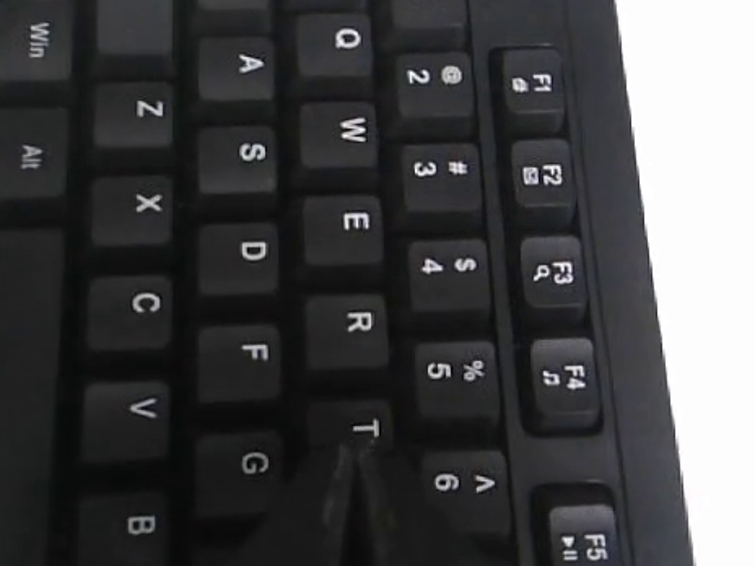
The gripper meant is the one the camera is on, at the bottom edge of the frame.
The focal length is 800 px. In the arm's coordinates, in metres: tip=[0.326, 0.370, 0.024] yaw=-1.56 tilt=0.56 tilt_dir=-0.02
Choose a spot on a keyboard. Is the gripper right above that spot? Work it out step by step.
Keyboard: at (226, 220)
Spot straight below the gripper: (347, 535)
Offset right in the image ≈ -0.024 m
Offset up in the image ≈ 0.057 m
Image right, in the arm's axes = (cos(yaw), sin(yaw)) = (cos(-1.56), sin(-1.56)) = (0.011, -1.000)
Image up, in the arm's axes = (-sin(yaw), cos(yaw)) = (1.000, 0.011)
Move = offset right · image right + offset up · image up = -0.024 · (0.011, -1.000) + 0.057 · (1.000, 0.011) = (0.057, 0.025) m
Target = tip + move = (0.326, 0.370) + (0.057, 0.025) = (0.383, 0.395) m
Length of the move = √(0.057² + 0.025²) = 0.062 m
Lined up (within 0.02 m)? 0.062 ≥ 0.02, so no
